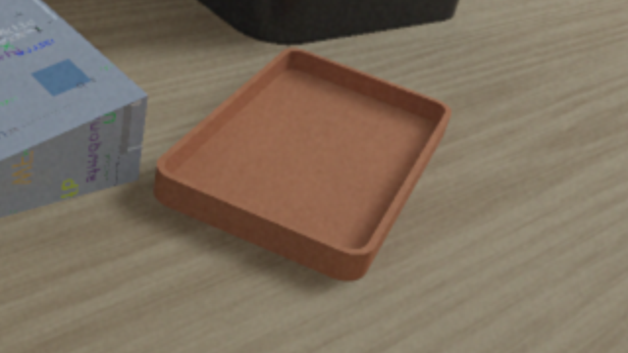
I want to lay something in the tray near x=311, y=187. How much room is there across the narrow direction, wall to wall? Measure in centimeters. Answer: 6.5
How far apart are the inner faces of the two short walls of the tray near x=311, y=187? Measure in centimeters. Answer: 10.7
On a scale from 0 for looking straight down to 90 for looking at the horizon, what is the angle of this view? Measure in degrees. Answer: 57
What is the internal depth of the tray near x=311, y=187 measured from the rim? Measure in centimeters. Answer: 0.8
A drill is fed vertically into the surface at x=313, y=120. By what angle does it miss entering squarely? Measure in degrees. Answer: 0
